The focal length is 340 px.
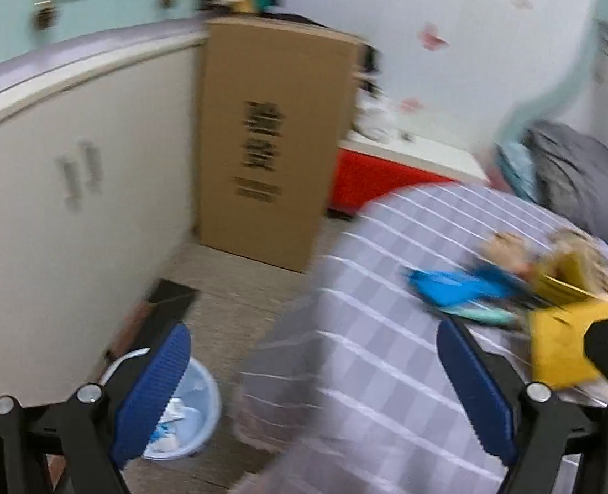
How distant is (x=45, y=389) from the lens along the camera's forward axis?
54.2 centimetres

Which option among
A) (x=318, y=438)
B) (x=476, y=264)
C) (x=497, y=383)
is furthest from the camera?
(x=476, y=264)

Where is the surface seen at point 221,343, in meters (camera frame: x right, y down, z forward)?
(-0.250, 0.297, 0.989)

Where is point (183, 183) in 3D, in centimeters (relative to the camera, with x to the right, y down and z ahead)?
(-40.1, -20.7, 107.0)

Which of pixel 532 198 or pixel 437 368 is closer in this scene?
pixel 437 368

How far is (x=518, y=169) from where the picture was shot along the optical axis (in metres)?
1.294

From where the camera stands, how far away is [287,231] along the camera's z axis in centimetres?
117.2

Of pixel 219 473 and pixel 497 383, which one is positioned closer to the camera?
pixel 497 383

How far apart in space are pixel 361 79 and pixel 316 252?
0.733m

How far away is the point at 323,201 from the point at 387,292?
2.709ft

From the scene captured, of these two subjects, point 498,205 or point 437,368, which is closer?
point 437,368

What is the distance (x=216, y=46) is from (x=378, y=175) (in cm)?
82.4

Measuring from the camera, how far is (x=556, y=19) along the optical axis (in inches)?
38.77

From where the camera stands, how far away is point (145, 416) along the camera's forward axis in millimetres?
77

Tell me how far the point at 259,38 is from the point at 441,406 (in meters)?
0.901

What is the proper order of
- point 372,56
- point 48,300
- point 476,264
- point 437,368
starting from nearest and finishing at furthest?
point 437,368 → point 476,264 → point 48,300 → point 372,56

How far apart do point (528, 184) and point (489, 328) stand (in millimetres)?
1295

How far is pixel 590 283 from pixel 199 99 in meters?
1.050

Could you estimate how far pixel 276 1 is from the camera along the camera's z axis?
1.013 meters

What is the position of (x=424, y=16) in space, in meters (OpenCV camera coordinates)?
(0.532, -1.014, 1.184)

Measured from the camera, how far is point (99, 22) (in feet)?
1.737

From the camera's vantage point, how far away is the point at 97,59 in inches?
21.31

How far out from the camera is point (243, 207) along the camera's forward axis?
114.2 centimetres
